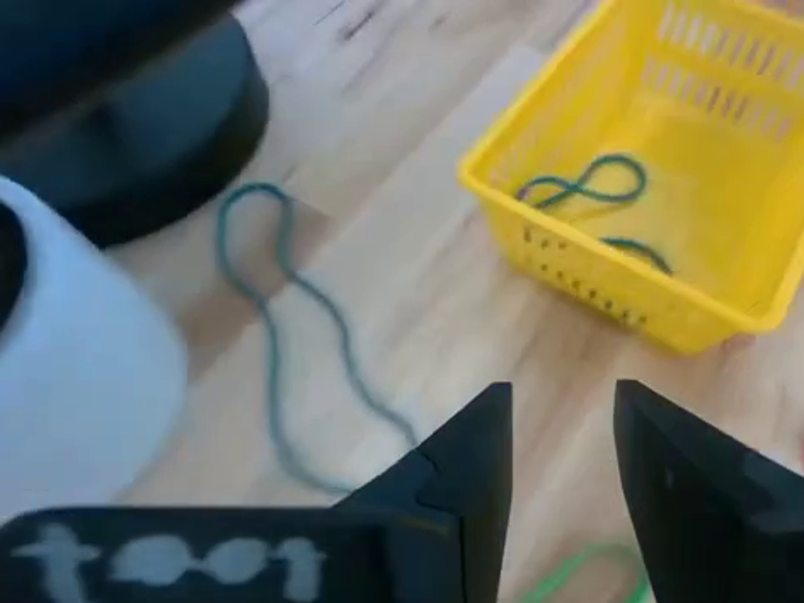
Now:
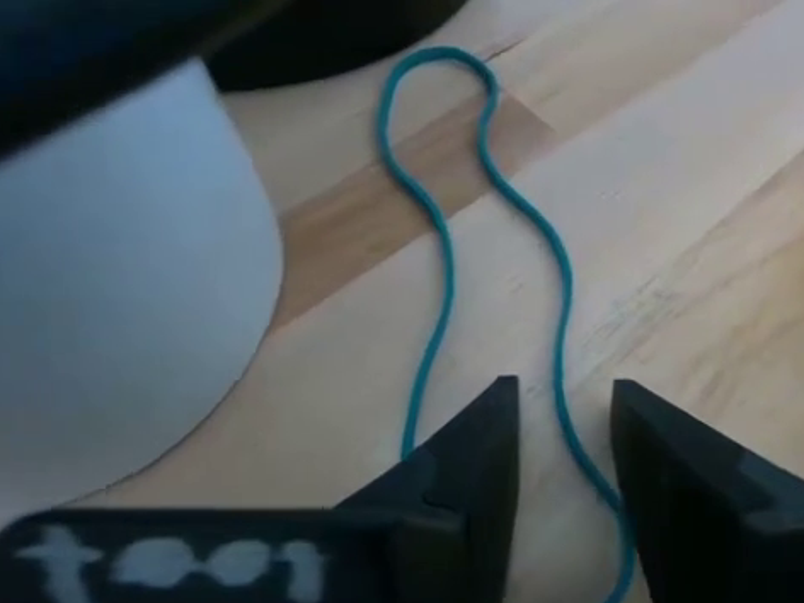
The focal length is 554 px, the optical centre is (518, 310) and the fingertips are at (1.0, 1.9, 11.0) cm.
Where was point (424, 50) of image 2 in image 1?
[239, 187]
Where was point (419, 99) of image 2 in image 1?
[243, 221]
